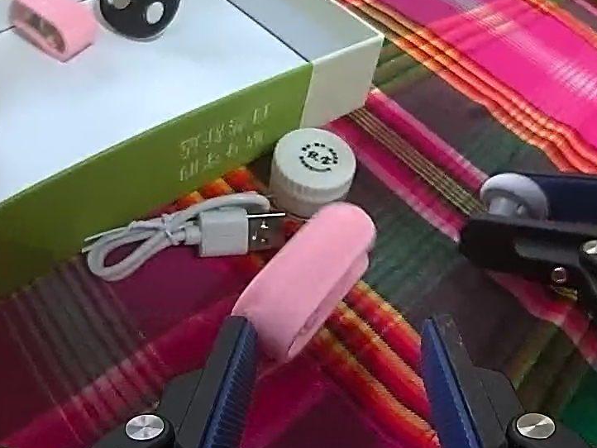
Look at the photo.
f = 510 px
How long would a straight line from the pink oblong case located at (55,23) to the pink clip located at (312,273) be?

about 152 millimetres

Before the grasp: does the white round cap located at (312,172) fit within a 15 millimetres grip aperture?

no

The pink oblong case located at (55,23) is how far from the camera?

about 179 millimetres

